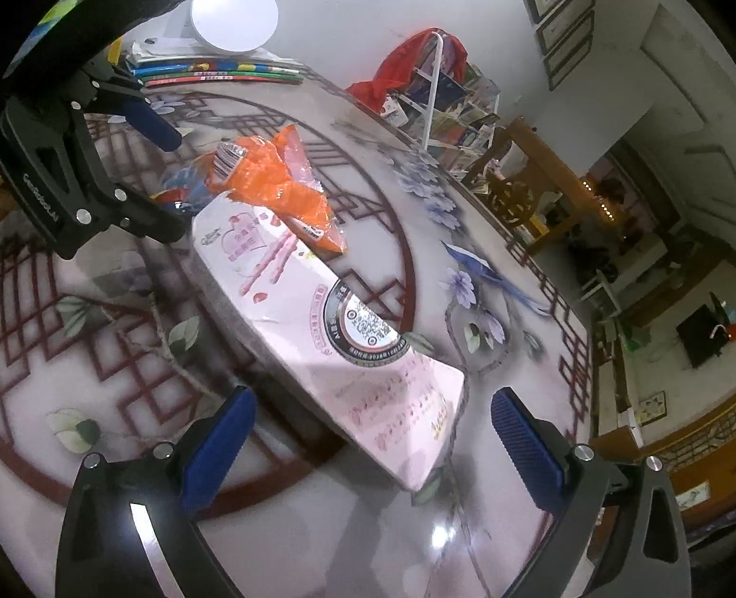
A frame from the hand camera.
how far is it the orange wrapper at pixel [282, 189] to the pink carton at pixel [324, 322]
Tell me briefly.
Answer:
roughly 3.8 inches
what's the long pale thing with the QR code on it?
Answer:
a pink printed box
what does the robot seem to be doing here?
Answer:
It looks like the grippers are moving in to pick up items from the table.
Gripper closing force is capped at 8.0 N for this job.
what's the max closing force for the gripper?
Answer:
8.0 N
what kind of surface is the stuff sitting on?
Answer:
glossy tabletop with floral and lattice patterns
